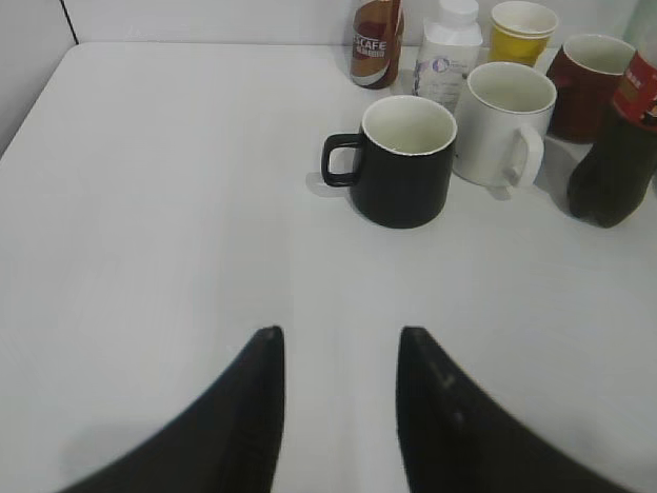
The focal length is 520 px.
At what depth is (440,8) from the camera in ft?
1.625

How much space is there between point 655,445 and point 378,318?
19.8cm

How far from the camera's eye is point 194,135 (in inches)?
21.18

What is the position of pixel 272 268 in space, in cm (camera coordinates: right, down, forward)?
(-4.7, 1.8, 43.0)

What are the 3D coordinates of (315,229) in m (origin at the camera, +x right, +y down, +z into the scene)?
(-0.012, -0.016, 0.460)

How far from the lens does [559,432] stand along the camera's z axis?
13.79 inches

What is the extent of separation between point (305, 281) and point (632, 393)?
248 millimetres

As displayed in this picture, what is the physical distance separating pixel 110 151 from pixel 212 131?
10.3 cm

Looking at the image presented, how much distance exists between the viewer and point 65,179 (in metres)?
0.490

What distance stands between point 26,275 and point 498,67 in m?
0.452

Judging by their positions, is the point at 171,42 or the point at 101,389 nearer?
the point at 101,389

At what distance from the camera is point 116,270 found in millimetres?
424

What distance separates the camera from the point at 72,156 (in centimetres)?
51.1

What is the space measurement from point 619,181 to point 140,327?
40.1 centimetres

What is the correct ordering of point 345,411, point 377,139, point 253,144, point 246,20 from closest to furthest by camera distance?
point 345,411
point 377,139
point 253,144
point 246,20

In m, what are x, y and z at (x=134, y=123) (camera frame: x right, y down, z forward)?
(-0.206, -0.130, 0.548)

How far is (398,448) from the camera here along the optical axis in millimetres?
340

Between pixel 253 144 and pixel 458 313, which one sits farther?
pixel 253 144

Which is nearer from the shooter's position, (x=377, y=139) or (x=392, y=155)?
(x=392, y=155)

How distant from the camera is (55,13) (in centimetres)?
60.3

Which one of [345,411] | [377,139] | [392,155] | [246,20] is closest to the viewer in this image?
[345,411]

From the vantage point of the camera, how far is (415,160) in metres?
0.404

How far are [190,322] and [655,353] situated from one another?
0.347 meters
